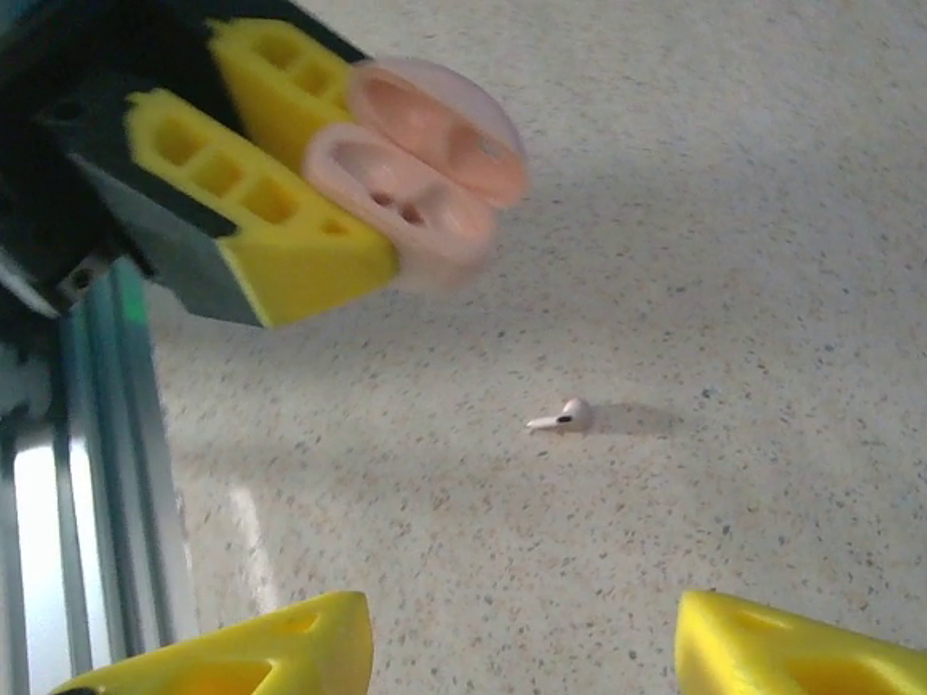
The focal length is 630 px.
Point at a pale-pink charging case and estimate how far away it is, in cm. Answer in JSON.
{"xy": [427, 160], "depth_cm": 15.1}
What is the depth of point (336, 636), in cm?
7.7
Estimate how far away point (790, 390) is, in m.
0.330
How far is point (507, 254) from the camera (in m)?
0.373
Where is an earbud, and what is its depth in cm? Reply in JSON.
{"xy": [577, 414], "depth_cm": 32.1}
